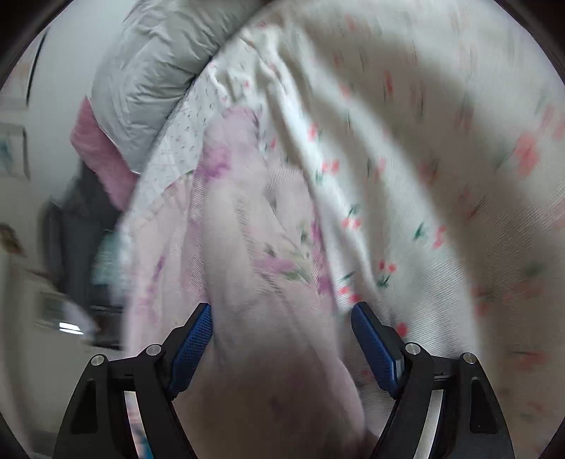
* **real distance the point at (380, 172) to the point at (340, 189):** 25 mm
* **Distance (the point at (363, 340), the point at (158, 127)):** 800 mm
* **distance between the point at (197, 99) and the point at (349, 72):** 341 mm
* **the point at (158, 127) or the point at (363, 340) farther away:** the point at (158, 127)
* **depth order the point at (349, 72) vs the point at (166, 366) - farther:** the point at (349, 72)
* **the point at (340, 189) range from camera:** 117 mm
